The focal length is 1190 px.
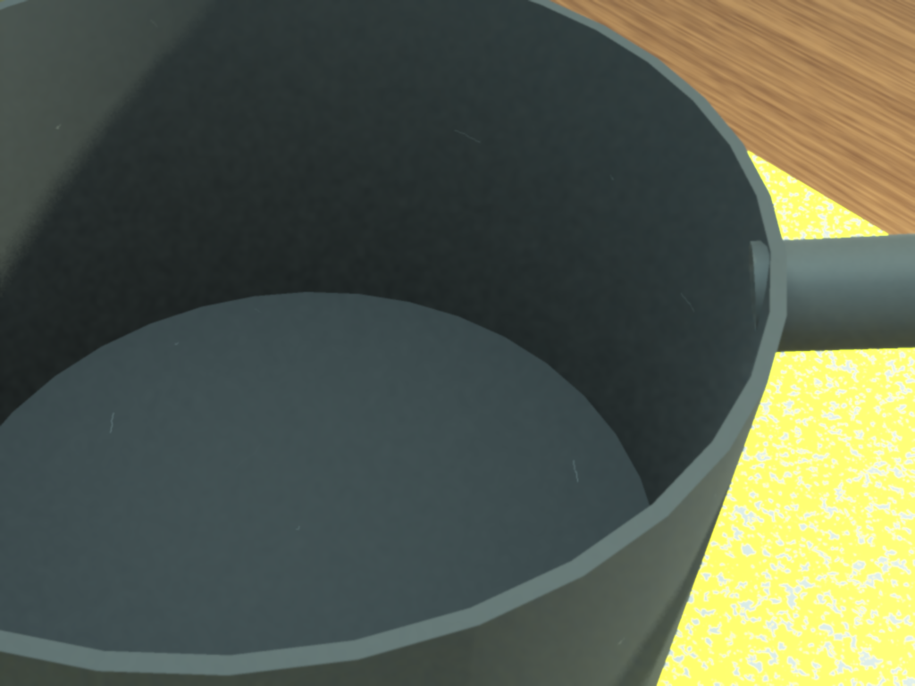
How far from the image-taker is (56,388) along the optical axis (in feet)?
1.121

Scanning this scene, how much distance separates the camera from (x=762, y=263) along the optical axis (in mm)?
223

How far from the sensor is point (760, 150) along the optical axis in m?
1.596

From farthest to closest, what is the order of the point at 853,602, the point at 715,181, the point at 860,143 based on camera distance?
the point at 860,143 > the point at 853,602 > the point at 715,181

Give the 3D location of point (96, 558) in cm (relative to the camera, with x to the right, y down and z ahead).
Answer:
(-9.2, 5.5, 30.2)

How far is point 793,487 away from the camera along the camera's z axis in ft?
1.084

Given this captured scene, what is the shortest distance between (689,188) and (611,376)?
0.076 m

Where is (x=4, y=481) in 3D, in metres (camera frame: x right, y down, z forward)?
(-0.121, 0.037, 0.318)

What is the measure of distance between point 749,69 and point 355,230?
1500mm

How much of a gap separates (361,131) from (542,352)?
8.4cm

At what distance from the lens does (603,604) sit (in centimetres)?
18.6

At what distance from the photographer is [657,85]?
0.268 m

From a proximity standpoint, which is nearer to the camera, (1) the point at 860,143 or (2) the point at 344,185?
(2) the point at 344,185

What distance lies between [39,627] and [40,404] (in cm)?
7.4

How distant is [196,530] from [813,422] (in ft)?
0.584

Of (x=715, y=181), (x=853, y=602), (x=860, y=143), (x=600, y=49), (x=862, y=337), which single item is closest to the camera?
(x=862, y=337)

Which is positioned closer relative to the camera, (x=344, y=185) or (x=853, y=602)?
(x=853, y=602)

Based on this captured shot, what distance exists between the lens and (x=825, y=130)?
1633 millimetres

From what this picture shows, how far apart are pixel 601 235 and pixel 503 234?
0.038 metres

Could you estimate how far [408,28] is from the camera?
0.306m

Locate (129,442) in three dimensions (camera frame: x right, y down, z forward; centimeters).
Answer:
(-9.1, 2.8, 32.9)

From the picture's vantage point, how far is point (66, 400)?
0.339m

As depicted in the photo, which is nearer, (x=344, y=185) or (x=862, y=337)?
(x=862, y=337)
